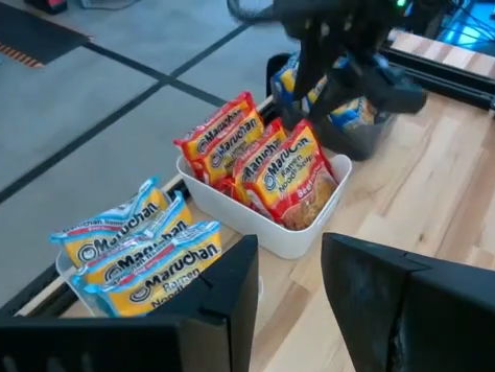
Q1. Moving the packet seen at (x=95, y=234) the least distance sideways to touch a side border, which border, left or right, would it touch?
A1. left

Q2. Should the operator aim the camera further left or right to frame the packet seen at (x=95, y=234) in the middle?
A2. left

